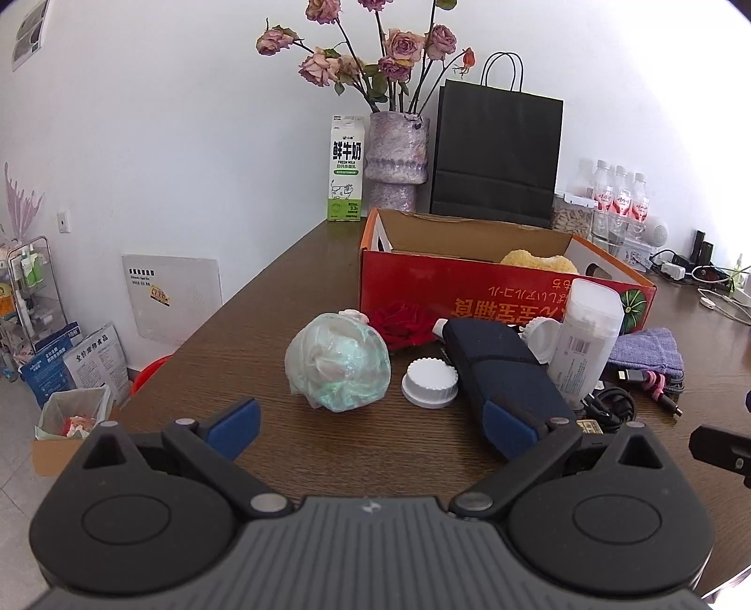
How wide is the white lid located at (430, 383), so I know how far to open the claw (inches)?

Best guess: 1.5 inches.

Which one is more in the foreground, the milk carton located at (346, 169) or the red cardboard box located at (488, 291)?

The red cardboard box is closest.

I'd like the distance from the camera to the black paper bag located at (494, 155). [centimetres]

62.6 centimetres, roughly.

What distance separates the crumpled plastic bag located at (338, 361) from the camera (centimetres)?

19.6 centimetres or so.

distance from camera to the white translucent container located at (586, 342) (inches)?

Maybe 8.1 inches.

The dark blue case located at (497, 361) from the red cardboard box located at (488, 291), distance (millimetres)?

About 90 millimetres, straight-line.

